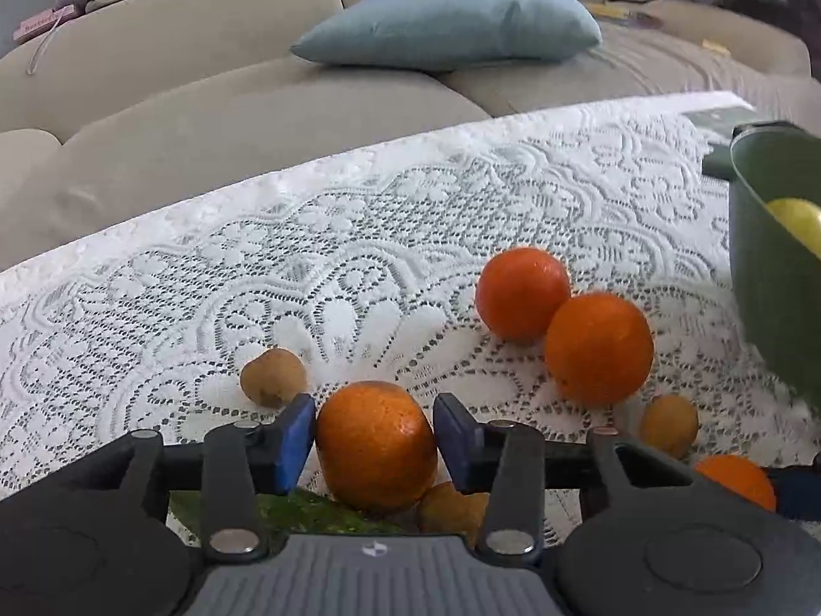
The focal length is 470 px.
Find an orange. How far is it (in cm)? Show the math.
Position in the image: (376, 445)
Edges: (320, 461), (432, 433)
Span in pixels = sqrt((432 - 320)**2 + (461 - 433)**2) = 115 px
Physical span ~ 3.4 cm
Distance = focal length * physical span / span in pixels = 470 * 3.4 / 115 = 13.9 cm
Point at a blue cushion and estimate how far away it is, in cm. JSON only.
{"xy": [442, 24], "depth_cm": 57.2}
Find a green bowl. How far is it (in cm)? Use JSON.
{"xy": [774, 289], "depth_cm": 13.5}
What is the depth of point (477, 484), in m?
0.101
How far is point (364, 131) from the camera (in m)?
0.478
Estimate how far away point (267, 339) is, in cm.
24.1
